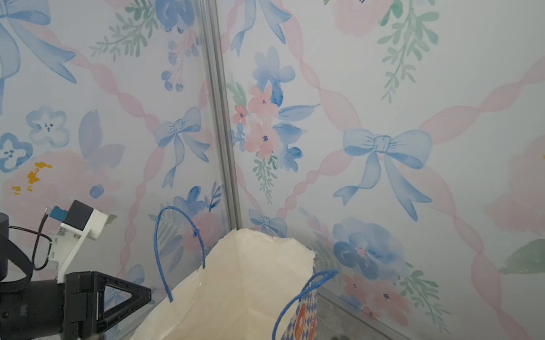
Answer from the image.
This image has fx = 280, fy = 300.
<question>depth of point (399, 251)
A rough figure will do.</question>
<answer>60 cm</answer>
<question>Depth-wise, which is further back, point (273, 169) or point (103, 329)?</question>
<answer>Point (273, 169)</answer>
<question>Quick check: how far is point (103, 329) from point (399, 251)? A rough figure will do.</question>
<answer>53 cm</answer>
<question>In three-dimensional space, how far apart are point (219, 175) and point (124, 271)? A rough figure will do.</question>
<answer>37 cm</answer>
<question>Is the camera more than 200 cm away from point (124, 271)?</question>
<answer>No</answer>
<question>Range to point (219, 175)? A rough figure will do.</question>
<answer>85 cm</answer>
<question>Judging by depth only, is point (122, 196) nearer to the viewer than point (234, 85)?</question>
<answer>Yes</answer>
